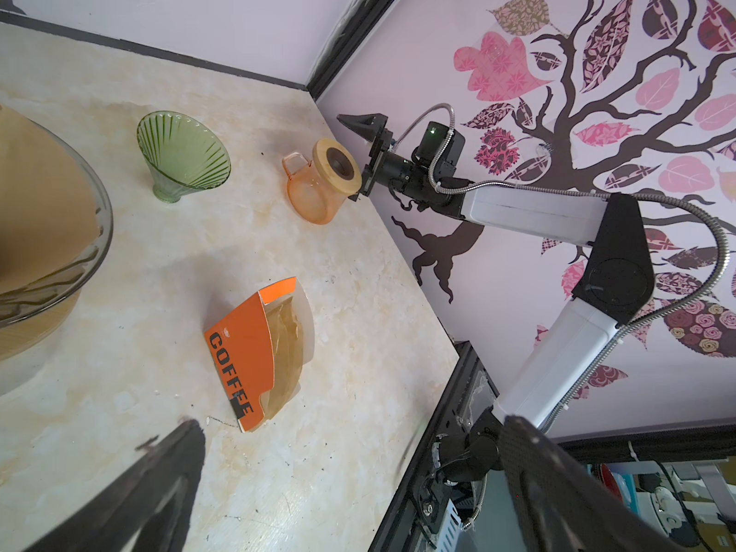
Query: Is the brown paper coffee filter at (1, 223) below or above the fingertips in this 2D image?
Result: above
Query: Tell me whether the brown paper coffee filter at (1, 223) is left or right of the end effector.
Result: left
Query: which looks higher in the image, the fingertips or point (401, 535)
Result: the fingertips
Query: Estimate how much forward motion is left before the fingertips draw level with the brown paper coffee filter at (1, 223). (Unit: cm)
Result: 9.6
